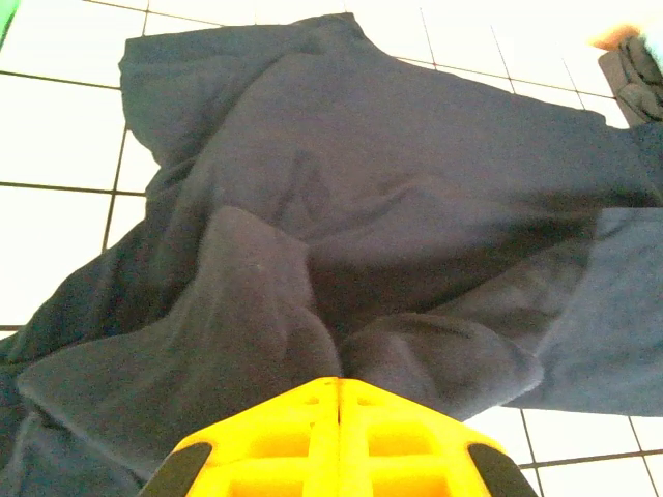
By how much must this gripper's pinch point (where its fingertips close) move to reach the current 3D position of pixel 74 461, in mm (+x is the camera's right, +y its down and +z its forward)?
(-130, 72, 111)

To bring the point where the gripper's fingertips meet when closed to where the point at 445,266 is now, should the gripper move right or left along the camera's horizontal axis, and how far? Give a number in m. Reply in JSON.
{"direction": "right", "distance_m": 0.091}

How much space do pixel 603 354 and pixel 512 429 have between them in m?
0.090

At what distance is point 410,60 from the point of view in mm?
450

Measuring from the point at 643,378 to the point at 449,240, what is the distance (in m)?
0.179

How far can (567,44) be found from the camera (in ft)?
1.807

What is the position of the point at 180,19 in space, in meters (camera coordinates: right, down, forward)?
(-0.141, -0.220, 0.384)

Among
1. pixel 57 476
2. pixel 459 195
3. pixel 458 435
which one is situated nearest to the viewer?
pixel 458 435

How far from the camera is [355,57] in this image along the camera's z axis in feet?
1.355

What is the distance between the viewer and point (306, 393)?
0.082 meters

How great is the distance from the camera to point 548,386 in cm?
29.7

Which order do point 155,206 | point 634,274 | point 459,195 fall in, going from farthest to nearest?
point 459,195 > point 634,274 > point 155,206

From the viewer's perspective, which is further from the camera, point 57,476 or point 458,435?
point 57,476

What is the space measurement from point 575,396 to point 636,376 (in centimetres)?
5.3

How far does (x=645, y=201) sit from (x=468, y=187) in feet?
0.690

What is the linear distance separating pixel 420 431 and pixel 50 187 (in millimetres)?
309

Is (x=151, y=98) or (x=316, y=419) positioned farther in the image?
(x=151, y=98)

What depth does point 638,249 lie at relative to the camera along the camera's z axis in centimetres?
29.9

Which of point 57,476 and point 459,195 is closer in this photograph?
point 57,476

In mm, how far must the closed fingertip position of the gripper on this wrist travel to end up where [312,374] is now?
52

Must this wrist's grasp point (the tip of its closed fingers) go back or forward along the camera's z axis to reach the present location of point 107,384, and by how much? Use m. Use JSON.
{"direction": "forward", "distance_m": 0.097}

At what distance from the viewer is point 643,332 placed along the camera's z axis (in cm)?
30.9

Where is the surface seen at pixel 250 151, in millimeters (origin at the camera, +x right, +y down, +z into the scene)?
(-58, -72, 297)

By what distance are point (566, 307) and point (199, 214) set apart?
0.256 meters

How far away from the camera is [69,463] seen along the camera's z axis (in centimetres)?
20.4

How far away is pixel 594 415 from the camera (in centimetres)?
31.8

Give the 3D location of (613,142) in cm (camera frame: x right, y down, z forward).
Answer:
(32.8, -12.5, 46.7)
